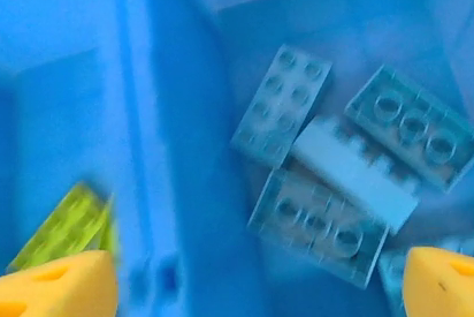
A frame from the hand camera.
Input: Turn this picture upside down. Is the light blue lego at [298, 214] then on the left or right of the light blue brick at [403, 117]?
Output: right
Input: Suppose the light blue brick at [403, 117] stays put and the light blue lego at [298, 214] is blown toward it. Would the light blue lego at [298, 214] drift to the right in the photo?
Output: yes
